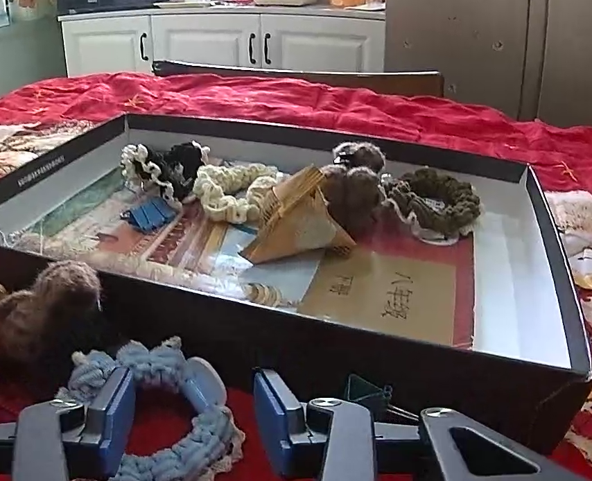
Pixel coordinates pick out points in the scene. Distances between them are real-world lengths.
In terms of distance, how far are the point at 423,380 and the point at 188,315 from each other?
0.290 ft

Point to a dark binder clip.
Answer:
(367, 392)

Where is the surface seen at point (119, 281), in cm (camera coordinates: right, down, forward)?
(-6.7, 1.6, 18.9)

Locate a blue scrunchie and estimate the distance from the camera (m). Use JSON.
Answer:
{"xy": [163, 441], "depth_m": 0.168}

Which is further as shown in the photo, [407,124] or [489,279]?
[407,124]

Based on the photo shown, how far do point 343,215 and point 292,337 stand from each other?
0.12 m

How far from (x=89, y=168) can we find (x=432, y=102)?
39.8 cm

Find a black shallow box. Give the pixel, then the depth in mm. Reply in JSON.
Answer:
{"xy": [337, 347], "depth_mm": 173}

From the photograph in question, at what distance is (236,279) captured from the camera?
0.26 metres

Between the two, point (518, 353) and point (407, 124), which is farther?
point (407, 124)

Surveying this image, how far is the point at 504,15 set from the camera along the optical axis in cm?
119.9

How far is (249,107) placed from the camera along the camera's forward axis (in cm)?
52.8

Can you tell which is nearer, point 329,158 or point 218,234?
point 218,234

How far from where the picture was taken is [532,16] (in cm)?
117.6

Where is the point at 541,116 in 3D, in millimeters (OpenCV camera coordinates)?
(686, -336, 1282)

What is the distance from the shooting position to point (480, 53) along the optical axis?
126.6 centimetres

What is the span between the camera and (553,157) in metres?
0.45

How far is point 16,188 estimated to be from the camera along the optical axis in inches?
11.62

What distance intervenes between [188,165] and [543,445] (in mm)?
269

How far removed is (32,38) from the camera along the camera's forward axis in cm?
186.6

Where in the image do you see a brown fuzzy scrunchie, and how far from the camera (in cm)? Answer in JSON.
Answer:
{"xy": [52, 312], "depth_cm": 16.8}
